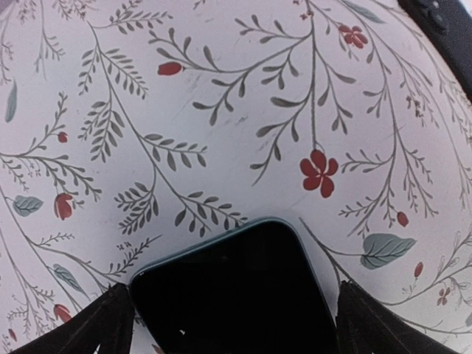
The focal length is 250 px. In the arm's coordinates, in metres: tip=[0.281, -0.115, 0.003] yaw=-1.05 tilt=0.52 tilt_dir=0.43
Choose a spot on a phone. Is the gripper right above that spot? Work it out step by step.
Phone: at (240, 293)
Spot straight below the gripper: (234, 299)
Gap right in the picture ≈ 0.003 m
Gap up in the picture ≈ 0.003 m
Picture right, in the arm's axes = (cos(yaw), sin(yaw)) = (cos(-1.05), sin(-1.05)) = (0.498, -0.867)
Picture up, in the arm's axes = (-sin(yaw), cos(yaw)) = (0.867, 0.498)
Move = gap right × picture right + gap up × picture up = 0.003 × (0.498, -0.867) + 0.003 × (0.867, 0.498) = (0.004, -0.001) m
Target = tip + move = (0.281, -0.115) + (0.004, -0.001) = (0.285, -0.116) m
Length of the move = √(0.004² + (-0.001)²) = 0.004 m
Lined up (within 0.02 m)? 0.004 < 0.02, so yes
